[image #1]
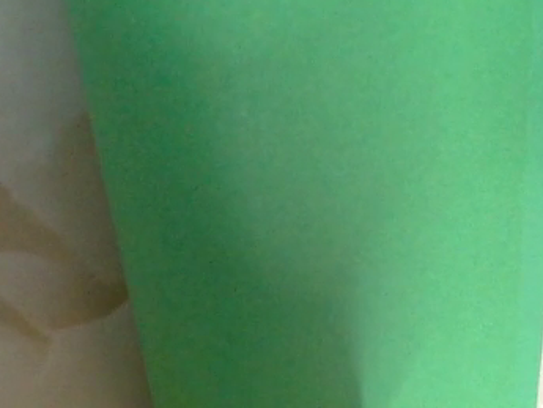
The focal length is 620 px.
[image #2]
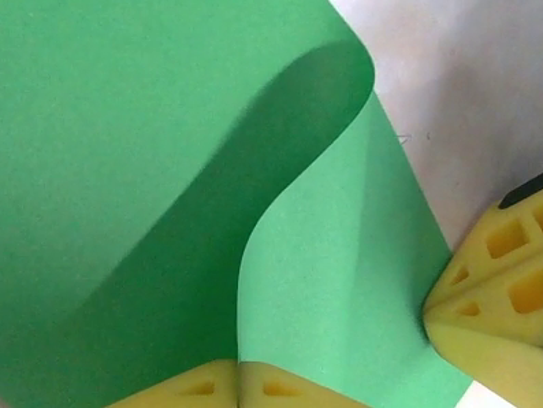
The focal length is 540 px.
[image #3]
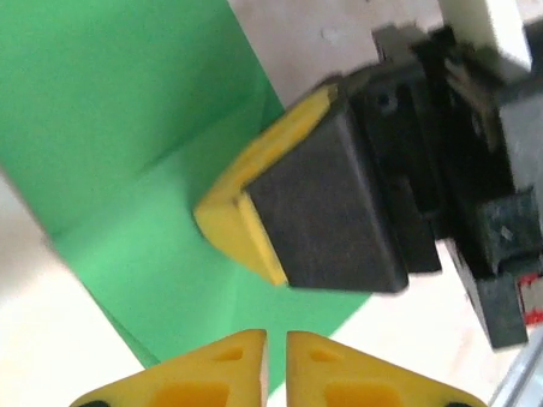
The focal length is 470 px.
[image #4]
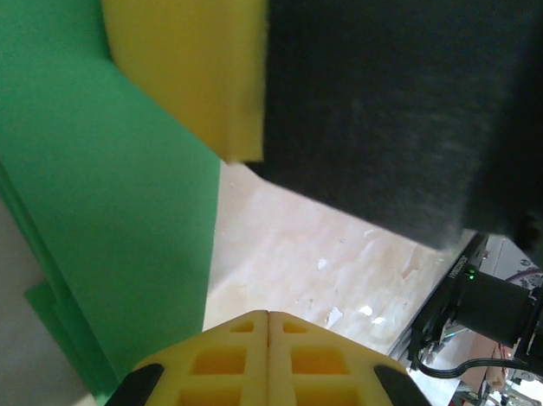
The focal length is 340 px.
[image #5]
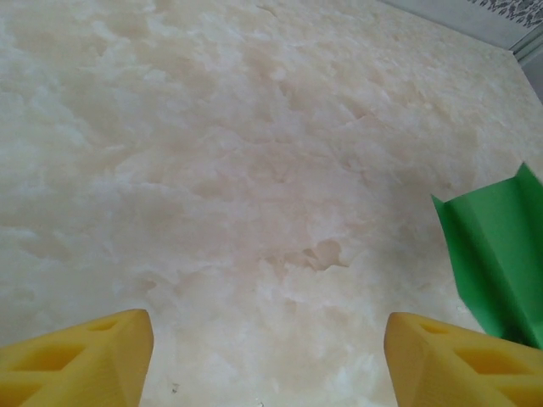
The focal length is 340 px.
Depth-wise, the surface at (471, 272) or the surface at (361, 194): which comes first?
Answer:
The surface at (471, 272).
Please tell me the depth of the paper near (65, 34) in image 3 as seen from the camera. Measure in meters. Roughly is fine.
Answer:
Roughly 0.14 meters.
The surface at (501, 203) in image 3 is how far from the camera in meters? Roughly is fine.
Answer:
Roughly 0.10 meters.
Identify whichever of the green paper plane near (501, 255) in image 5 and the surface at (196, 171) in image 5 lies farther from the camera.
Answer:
The surface at (196, 171) in image 5.
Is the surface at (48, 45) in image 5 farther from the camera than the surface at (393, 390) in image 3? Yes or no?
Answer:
Yes.
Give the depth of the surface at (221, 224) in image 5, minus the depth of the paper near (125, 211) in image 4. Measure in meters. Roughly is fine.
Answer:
0.19 meters.
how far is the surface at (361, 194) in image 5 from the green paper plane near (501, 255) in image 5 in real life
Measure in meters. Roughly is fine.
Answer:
Roughly 0.14 meters.
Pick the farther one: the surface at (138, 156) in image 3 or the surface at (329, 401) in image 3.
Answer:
The surface at (138, 156) in image 3.
